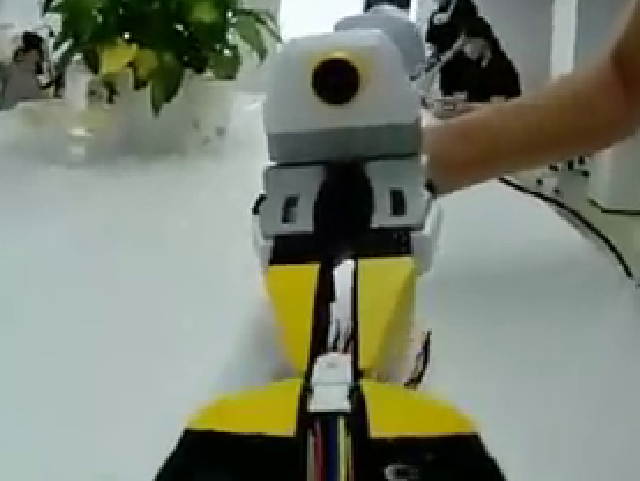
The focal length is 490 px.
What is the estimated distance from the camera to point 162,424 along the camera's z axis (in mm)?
194

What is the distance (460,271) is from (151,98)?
48.1cm

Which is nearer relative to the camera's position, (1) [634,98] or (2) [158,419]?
(2) [158,419]

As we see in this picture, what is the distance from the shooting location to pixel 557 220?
19.77 inches

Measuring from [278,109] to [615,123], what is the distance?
0.296m

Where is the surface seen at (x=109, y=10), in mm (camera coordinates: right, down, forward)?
(-303, -312, 586)

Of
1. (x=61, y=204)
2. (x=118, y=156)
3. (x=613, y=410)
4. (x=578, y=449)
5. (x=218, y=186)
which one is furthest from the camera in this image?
(x=118, y=156)

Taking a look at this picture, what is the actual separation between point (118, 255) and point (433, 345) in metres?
0.238

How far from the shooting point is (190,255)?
0.368 meters

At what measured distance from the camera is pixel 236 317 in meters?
0.288

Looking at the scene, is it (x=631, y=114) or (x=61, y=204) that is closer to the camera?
(x=631, y=114)

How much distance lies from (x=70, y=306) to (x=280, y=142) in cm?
16.8

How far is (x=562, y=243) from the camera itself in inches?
17.11

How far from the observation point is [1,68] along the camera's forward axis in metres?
1.078

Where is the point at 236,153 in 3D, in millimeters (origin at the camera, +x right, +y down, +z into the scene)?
(-130, -132, 740)

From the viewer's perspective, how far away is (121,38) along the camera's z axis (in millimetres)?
592

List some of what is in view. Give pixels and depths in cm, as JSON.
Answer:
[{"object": "white connector", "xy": [331, 382], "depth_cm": 13.2}]

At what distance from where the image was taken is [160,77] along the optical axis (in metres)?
0.618
